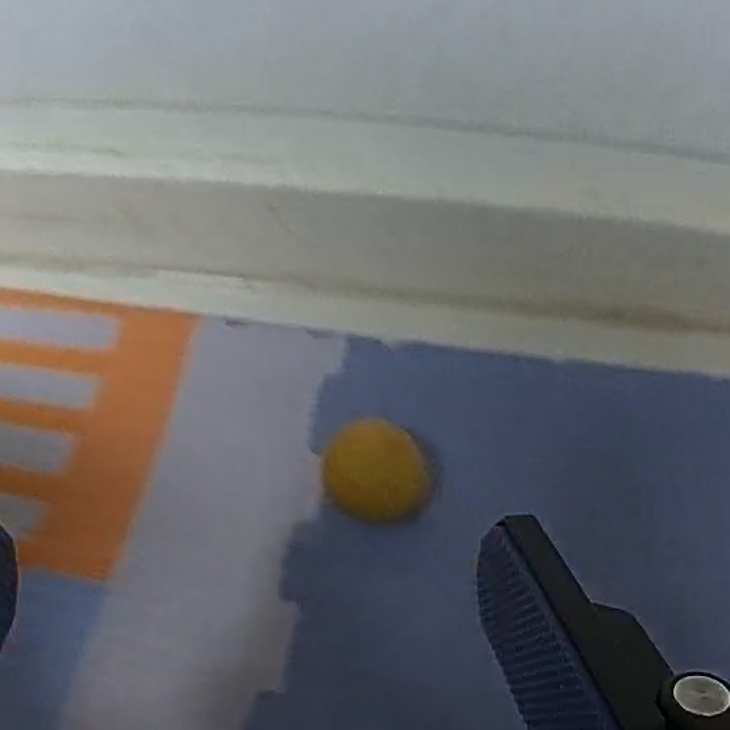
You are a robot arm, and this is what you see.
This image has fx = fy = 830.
How much jaw opening does the small yellow fruit seen at (372, 459) require? Use inches. Just the number.
=> 1.1
